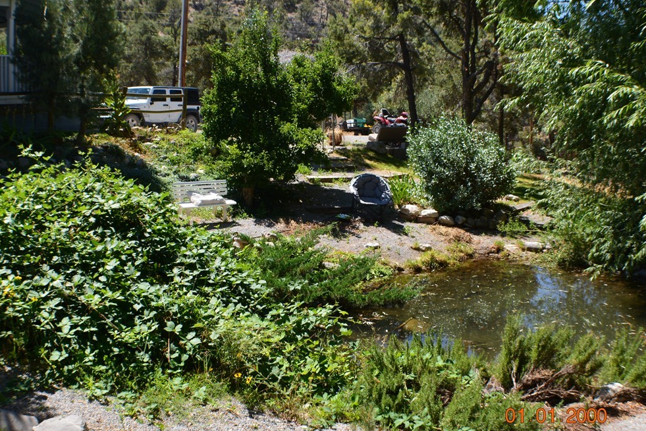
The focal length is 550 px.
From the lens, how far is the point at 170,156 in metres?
15.0

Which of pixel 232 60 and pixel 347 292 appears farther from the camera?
pixel 232 60

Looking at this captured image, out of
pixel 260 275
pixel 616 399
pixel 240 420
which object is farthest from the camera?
pixel 260 275

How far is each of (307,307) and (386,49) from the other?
1832 cm

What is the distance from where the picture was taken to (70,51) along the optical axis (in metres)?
13.1

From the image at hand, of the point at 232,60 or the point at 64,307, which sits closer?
the point at 64,307

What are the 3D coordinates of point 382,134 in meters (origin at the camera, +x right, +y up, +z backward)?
(2.47, 3.32, -22.62)

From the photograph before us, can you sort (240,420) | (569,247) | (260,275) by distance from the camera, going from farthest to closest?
(569,247) → (260,275) → (240,420)

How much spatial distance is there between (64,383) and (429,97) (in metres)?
31.7

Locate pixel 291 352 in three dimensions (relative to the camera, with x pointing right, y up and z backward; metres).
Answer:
(-0.32, -1.40, -5.62)

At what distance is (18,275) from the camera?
16.0 ft

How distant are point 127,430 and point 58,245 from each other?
6.59ft

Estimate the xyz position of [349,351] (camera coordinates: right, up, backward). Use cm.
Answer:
(31, -158, -641)

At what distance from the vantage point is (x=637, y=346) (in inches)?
234

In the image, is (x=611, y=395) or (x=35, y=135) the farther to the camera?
(x=35, y=135)

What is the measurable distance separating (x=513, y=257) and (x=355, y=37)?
536 inches

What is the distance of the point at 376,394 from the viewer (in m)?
5.05

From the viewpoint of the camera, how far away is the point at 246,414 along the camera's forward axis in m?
4.72

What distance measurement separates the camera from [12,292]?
4605mm

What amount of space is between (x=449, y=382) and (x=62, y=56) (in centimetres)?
1192

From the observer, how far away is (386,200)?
13.6 metres

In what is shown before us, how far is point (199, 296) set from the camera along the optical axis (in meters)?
5.69

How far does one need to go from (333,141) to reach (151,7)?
33938mm
